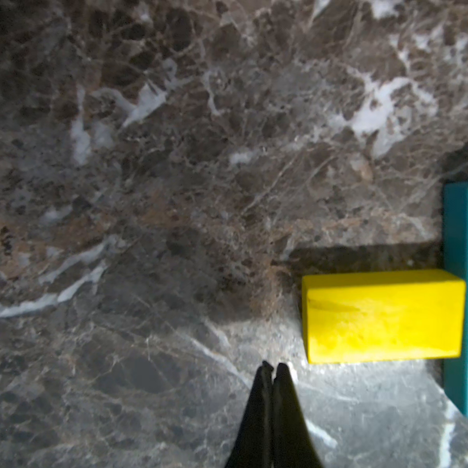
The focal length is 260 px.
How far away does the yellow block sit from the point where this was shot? around 10.0 centimetres
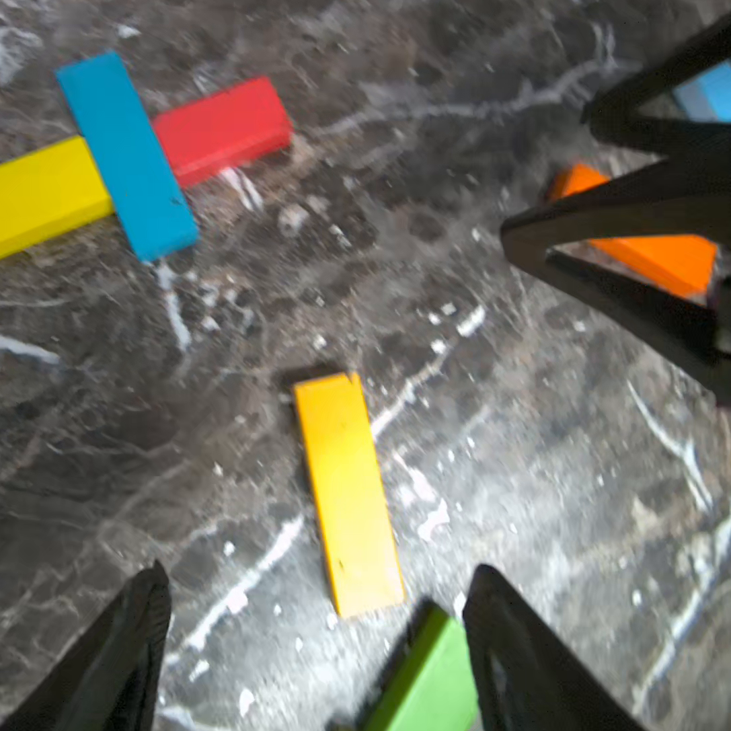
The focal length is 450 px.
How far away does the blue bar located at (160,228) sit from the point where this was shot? around 20.0 centimetres
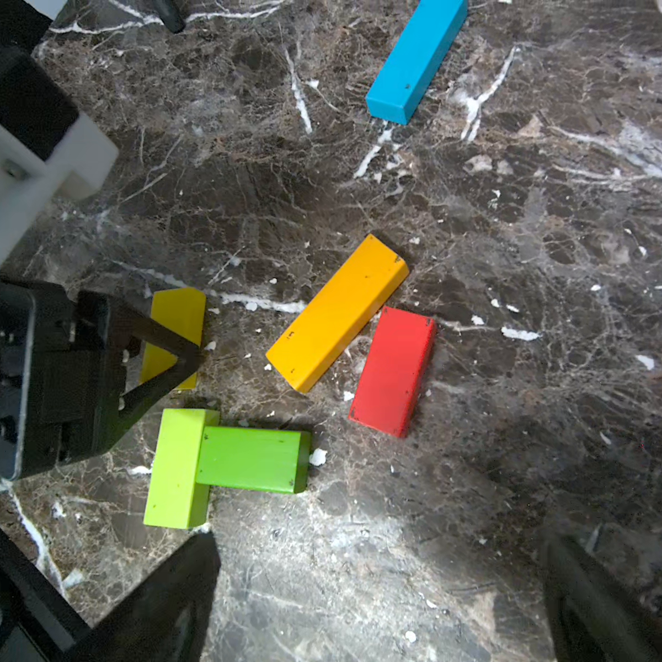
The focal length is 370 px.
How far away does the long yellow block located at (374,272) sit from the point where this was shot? around 20.9 centimetres
